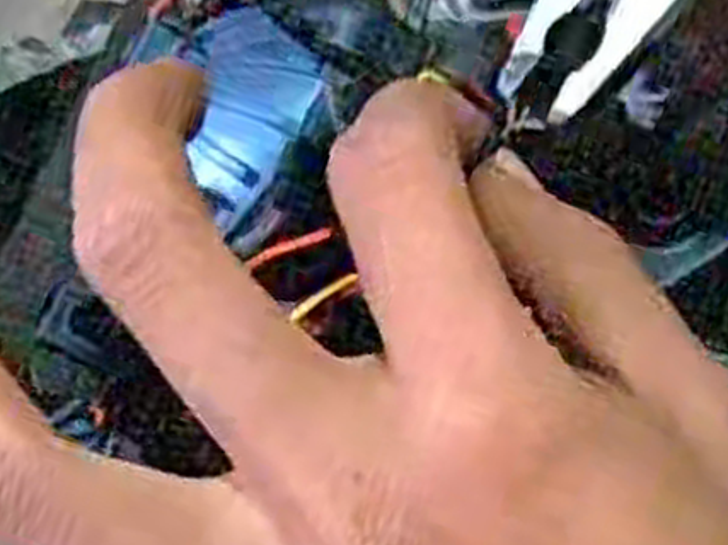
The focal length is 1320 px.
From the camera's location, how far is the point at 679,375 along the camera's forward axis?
0.680 ft

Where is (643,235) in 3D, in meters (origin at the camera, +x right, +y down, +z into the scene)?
(0.068, -0.009, 0.320)

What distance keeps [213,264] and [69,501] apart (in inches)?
1.48

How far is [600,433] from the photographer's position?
18.3cm

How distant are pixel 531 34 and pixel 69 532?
0.127 metres

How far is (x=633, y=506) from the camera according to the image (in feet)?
0.585

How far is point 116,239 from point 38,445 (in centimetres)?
3.0

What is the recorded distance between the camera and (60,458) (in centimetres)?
18.3

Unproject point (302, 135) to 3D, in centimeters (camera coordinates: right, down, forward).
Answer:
(-1.1, -2.6, 25.7)

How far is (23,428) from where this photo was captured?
18.5 cm

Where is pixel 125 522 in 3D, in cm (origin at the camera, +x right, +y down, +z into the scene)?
(-3.2, 3.4, 18.2)

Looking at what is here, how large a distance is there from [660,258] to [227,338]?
0.167m

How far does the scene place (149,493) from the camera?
0.186 m

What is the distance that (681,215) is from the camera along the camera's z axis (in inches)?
12.73

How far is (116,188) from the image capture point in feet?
0.623

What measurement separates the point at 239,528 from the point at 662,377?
0.230ft

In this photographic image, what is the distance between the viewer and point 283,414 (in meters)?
0.179
